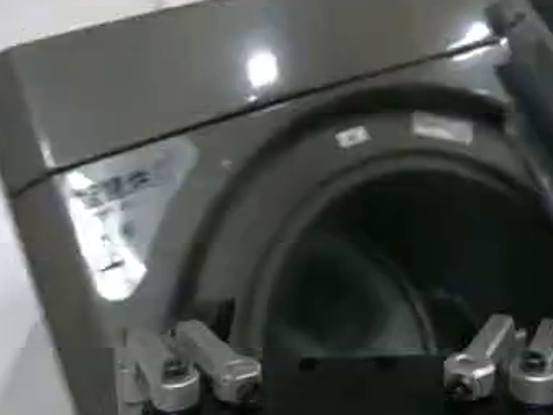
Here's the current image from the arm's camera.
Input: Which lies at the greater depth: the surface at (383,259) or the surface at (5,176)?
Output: the surface at (383,259)
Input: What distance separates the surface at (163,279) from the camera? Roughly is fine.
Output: about 19 in
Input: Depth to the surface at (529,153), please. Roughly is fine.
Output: about 24 in
